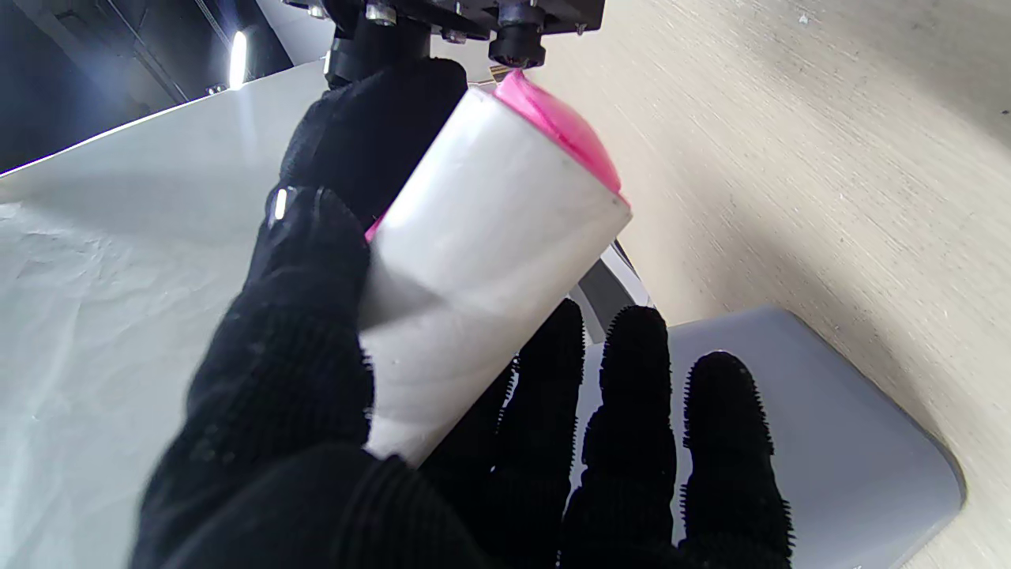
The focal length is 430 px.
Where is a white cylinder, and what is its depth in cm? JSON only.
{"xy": [503, 220], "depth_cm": 8.8}
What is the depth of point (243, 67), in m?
4.470
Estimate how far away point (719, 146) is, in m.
0.310
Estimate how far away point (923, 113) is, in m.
0.172
